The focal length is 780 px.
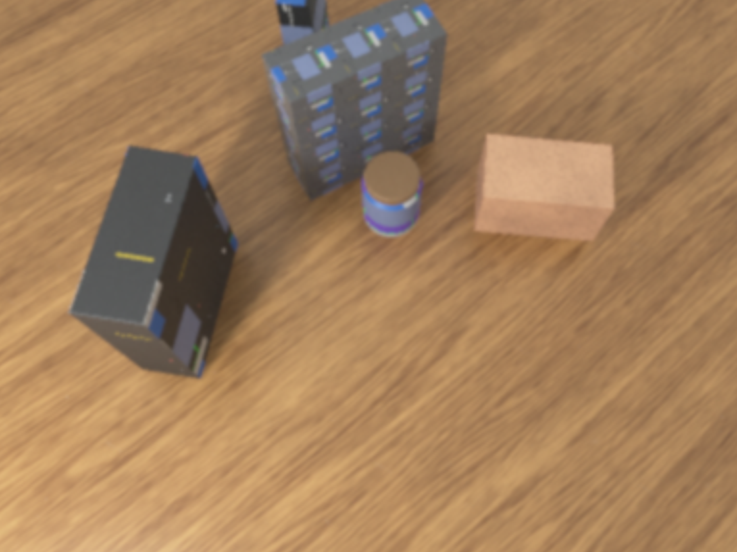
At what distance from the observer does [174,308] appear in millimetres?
724

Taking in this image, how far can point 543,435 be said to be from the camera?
0.829 meters

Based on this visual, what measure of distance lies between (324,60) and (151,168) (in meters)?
0.186

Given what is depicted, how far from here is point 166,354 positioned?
0.761 meters

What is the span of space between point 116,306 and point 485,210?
0.394 meters

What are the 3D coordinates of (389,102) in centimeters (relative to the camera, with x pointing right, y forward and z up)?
(2.2, 80.7, 18.2)

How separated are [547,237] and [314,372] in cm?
31.0

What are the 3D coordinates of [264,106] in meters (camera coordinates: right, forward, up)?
(-0.128, 0.967, 0.210)

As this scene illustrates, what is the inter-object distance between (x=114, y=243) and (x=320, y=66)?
0.796ft

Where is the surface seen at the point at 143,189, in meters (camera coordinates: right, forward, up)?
(-0.194, 0.696, 0.076)

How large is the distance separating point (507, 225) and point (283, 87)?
311mm

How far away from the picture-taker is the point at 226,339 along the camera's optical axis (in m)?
0.871

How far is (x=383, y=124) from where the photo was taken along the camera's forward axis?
84.2 centimetres

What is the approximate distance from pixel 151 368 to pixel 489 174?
409 mm

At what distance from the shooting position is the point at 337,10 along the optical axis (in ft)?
3.325

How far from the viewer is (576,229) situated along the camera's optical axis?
2.865 feet

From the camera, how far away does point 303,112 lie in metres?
0.742

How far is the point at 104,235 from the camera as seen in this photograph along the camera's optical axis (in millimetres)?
682
